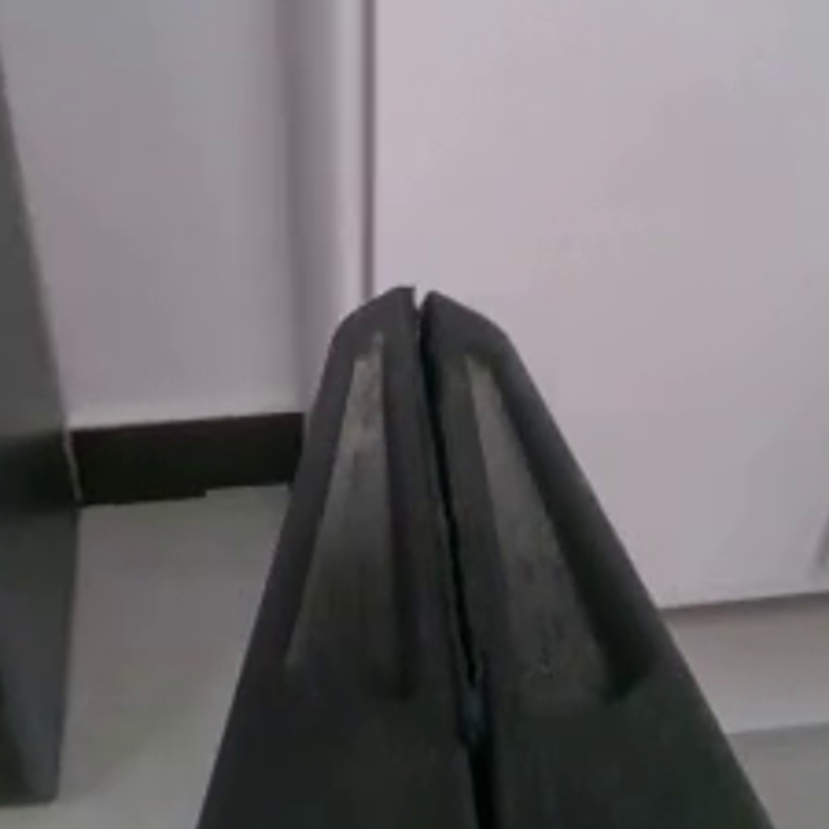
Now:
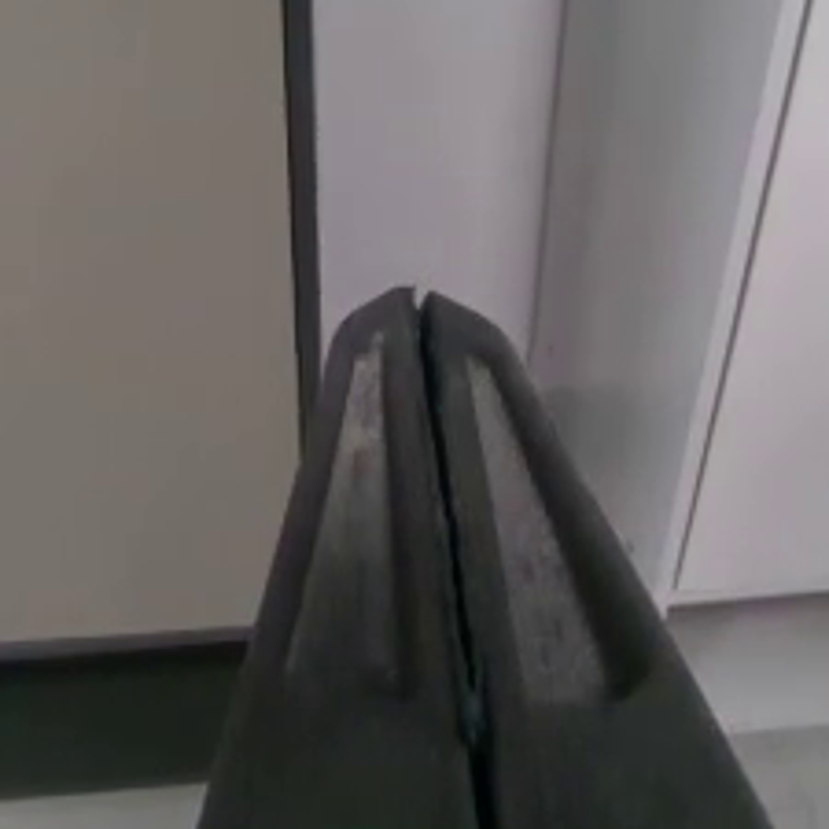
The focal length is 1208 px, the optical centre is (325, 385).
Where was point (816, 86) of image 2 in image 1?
[399, 115]
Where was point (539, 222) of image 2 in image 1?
[290, 245]
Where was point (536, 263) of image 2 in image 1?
[289, 286]
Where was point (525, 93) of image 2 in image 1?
[257, 116]
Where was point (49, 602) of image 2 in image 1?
out of view
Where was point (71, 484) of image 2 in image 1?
out of view
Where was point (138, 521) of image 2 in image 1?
out of view
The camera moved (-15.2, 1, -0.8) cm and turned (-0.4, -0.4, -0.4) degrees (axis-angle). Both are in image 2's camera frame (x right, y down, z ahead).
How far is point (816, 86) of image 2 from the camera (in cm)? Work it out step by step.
In image 1: (399, 115)
Lens distortion: small
With the camera's turn undone = (399, 115) rotated by (0.4, 0.4, 0.4) degrees = (410, 107)
Disparity in x = 410 - 816 = -406 px
Pixels from centre = 410 - 325 = 85 px
Depth = (focal length * move right - pixels from centre * move ahead) / disparity = (1208 * (-15.2) - 85 * (-0.8)) / (-406) = (-18361.6 - (-68)) / (-406) = -18293.6 / (-406) = 45.1 cm
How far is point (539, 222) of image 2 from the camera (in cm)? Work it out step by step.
In image 1: (290, 245)
Lens distortion: small
With the camera's turn undone = (290, 245) rotated by (0.4, 0.4, 0.4) degrees = (299, 236)
Disparity in x = 299 - 539 = -240 px
Pixels from centre = 299 - 325 = -26 px
Depth = (focal length * move right - pixels from centre * move ahead) / disparity = (1208 * (-15.2) - (-26) * (-0.8)) / (-240) = (-18361.6 - 20.8) / (-240) = -18382.4 / (-240) = 76.6 cm
